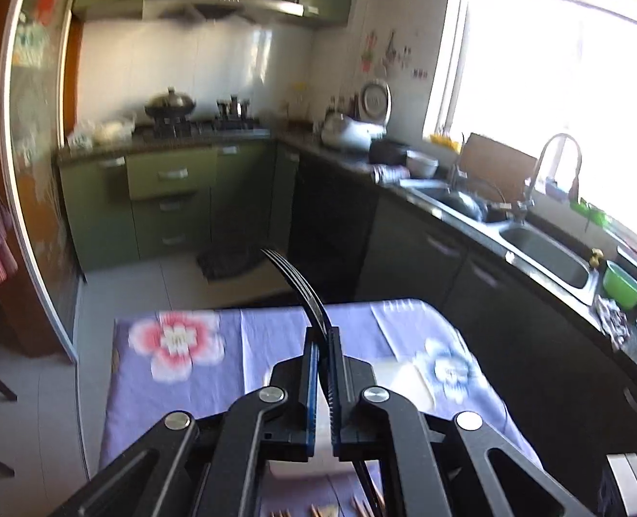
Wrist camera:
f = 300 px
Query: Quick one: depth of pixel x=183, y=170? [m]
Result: 1.37
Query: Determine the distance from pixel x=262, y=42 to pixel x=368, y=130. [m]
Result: 1.18
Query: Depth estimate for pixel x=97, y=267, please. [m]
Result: 1.44
